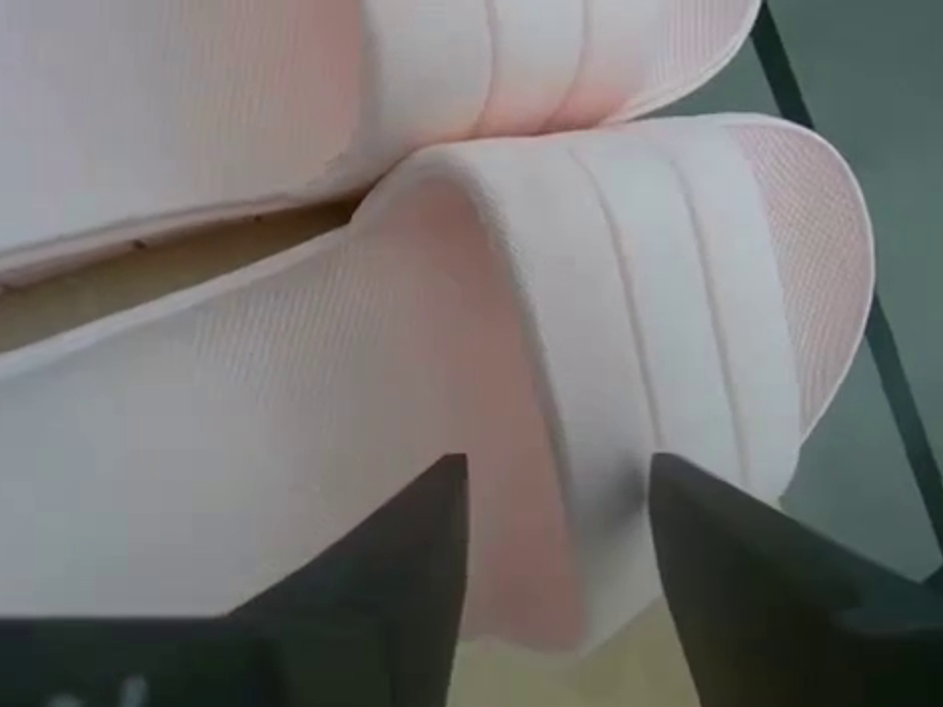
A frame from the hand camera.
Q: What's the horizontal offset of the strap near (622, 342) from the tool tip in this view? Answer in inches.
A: 0.4in right
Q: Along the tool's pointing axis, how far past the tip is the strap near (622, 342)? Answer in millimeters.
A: 18mm
